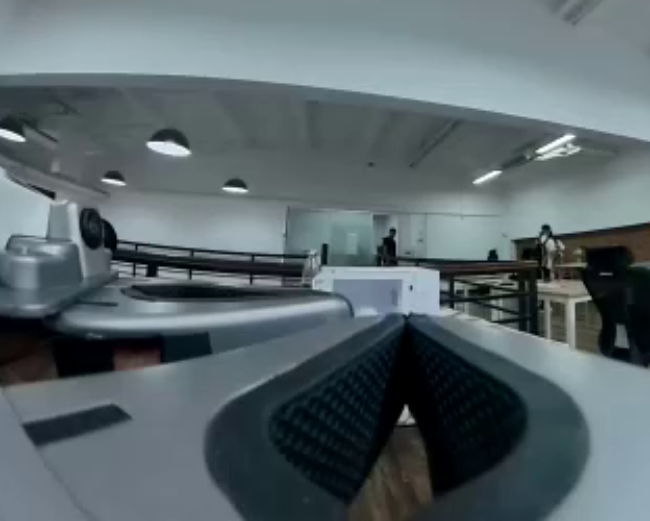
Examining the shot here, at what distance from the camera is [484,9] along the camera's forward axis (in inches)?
73.60

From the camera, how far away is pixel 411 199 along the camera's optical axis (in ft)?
20.857

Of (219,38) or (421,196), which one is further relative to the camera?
(421,196)

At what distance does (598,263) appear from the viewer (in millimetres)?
1432

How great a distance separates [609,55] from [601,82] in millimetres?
475

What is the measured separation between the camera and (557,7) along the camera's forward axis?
1.832m

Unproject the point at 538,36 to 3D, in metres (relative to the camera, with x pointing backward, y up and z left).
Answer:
(-1.881, 1.948, -1.861)

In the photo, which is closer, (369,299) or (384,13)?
(369,299)

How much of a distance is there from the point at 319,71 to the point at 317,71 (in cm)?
1.4

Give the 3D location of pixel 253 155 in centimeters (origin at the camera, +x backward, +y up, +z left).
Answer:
(-633.0, 206.9, 153.5)

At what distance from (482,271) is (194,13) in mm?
2786

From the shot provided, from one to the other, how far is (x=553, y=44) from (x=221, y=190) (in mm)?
6145

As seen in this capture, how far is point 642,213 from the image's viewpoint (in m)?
3.334

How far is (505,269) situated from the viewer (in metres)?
1.961

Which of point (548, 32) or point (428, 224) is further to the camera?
point (428, 224)

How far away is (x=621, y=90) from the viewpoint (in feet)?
6.221

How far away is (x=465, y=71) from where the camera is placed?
1.903 metres

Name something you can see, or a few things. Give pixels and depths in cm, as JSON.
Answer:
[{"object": "microwave", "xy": [376, 290], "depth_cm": 145.4}]
